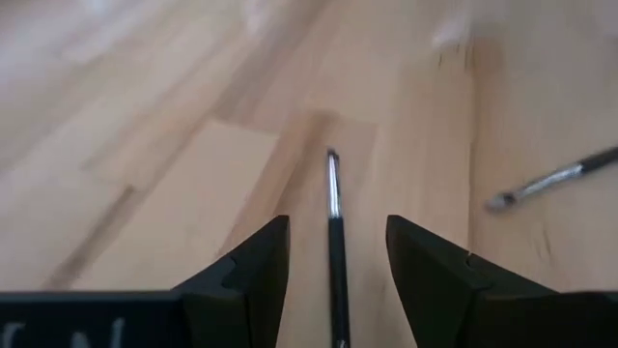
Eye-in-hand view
the thin dark brush at [332, 193] distance from viewpoint: 14.0 cm
estimated depth of the spot at [167, 327]: 3.5 cm
the spot at [2, 140] ↔ the thin dark brush at [332, 193] distance: 16.6 cm
the spot at [27, 146] distance to camera: 15.3 cm
